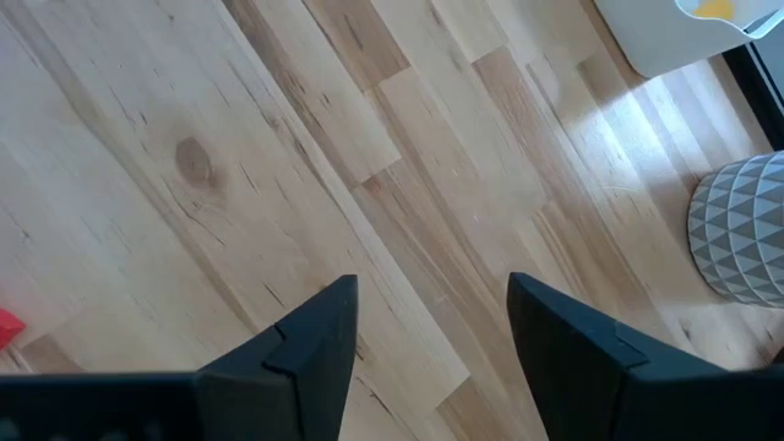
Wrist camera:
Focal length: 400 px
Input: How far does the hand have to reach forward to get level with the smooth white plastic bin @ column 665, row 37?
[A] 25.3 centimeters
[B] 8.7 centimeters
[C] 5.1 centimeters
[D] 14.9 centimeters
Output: A
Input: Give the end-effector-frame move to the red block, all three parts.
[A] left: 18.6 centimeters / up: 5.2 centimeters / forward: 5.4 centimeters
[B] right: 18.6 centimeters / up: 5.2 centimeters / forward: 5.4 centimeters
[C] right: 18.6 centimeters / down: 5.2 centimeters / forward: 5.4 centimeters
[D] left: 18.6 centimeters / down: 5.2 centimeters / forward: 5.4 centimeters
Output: D
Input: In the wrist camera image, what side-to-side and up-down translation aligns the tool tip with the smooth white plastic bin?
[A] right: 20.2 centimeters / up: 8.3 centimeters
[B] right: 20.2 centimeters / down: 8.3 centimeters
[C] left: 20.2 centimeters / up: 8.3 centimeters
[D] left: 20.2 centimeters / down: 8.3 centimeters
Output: A
